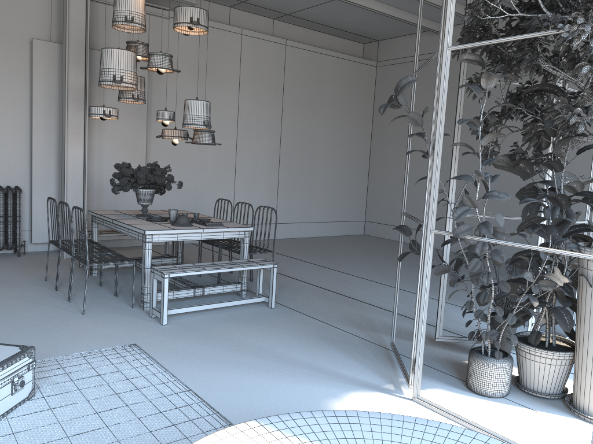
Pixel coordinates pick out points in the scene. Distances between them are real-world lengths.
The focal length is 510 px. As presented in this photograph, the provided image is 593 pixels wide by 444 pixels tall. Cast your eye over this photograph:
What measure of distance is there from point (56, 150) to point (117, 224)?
8.92 ft

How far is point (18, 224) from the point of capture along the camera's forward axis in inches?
278

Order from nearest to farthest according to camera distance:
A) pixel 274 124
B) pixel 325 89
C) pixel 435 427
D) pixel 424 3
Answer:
pixel 435 427
pixel 424 3
pixel 274 124
pixel 325 89

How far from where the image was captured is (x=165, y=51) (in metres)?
8.39

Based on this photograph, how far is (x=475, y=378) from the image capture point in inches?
139

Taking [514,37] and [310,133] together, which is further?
[310,133]

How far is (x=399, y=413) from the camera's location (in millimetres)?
3197

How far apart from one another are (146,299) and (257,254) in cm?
351

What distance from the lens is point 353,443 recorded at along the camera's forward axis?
2.12 metres

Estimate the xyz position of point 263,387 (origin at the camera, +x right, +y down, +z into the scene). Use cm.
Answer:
(-22, 111, 344)

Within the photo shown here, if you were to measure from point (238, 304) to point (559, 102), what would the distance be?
136 inches

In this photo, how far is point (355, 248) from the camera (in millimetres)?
9618

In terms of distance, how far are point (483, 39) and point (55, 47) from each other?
5982 mm

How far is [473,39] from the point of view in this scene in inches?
155

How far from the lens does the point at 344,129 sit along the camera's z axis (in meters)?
11.0

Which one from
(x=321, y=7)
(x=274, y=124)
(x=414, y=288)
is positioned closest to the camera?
(x=414, y=288)

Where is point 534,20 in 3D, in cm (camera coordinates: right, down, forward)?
(140, -119, 303)

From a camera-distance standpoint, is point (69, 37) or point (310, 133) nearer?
point (69, 37)

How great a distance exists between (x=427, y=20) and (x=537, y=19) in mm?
6988

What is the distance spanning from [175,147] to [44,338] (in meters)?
5.10

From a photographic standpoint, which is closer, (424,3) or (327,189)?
(424,3)

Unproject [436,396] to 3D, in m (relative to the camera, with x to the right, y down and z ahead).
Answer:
(0.94, 1.18, 3.46)

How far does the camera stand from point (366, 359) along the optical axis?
13.3 feet
